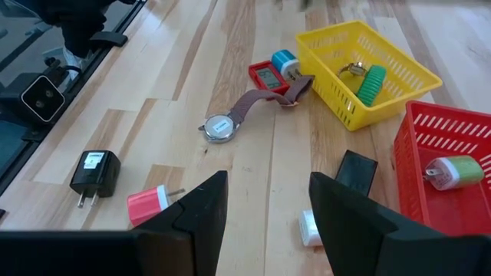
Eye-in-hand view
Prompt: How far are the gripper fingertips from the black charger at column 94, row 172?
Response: 20.2 cm

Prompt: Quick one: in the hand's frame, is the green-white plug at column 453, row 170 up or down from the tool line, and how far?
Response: Down: 5.8 cm

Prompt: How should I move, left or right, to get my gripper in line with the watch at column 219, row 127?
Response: Left

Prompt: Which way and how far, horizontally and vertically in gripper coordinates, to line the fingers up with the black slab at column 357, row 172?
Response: Right: 10.5 cm, down: 6.8 cm

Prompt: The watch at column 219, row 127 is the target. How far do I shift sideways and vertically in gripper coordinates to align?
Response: Left: 4.3 cm, down: 3.7 cm

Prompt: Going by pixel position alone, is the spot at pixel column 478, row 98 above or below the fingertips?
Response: Above

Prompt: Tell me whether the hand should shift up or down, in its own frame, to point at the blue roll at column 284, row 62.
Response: Up

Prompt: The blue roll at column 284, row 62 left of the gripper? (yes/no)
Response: No

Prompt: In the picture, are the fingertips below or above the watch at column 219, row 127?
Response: Below

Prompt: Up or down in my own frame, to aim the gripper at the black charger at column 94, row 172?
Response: Down

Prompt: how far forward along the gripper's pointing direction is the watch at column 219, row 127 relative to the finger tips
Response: 18.8 cm

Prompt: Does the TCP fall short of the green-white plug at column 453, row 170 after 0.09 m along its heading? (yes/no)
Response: Yes

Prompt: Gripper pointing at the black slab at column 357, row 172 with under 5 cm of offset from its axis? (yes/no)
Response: No

